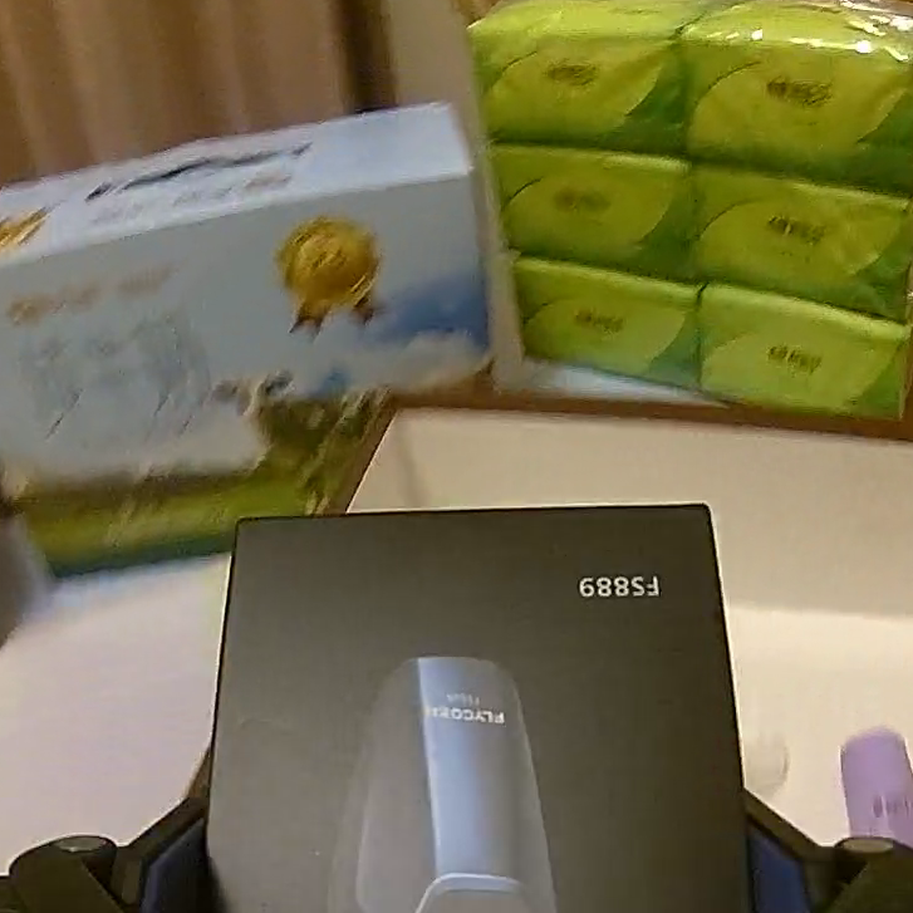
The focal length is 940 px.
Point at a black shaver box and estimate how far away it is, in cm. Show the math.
Position in the image: (476, 806)
Edges: (210, 799), (739, 788)
Span in pixels = √((739 − 210)² + (799 − 788)²) = 529 px
True span ≈ 7.3 cm
Distance from the camera = focal length × true span / span in pixels = 940 × 7.3 / 529 = 13.0 cm
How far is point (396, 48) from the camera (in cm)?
114.2
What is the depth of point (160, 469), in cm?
47.1
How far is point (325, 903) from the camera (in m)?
0.12
